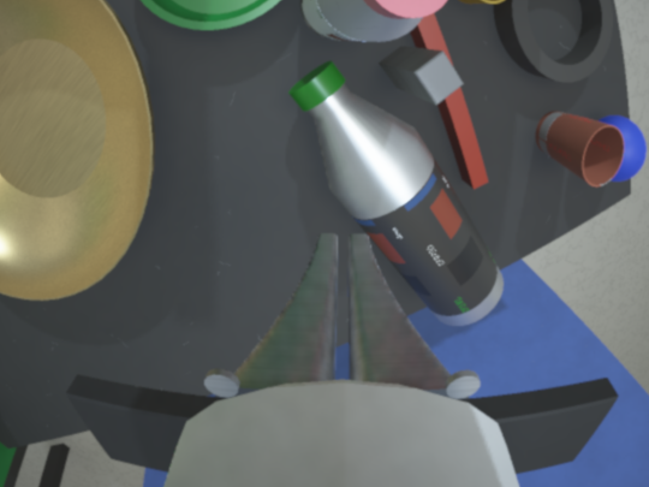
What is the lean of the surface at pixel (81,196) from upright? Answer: Roughly 59 deg.
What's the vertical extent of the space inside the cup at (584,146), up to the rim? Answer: Roughly 57 mm.
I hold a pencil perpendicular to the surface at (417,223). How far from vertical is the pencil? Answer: Roughly 3 deg.
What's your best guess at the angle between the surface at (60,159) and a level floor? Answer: Roughly 0 deg.
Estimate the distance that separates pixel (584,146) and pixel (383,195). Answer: Roughly 146 mm.
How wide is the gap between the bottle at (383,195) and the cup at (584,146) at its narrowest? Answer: Roughly 85 mm.
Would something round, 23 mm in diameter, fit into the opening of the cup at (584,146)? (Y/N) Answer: Y.
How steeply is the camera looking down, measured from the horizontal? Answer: Roughly 59 deg.
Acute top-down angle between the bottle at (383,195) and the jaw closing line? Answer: Roughly 54 deg.
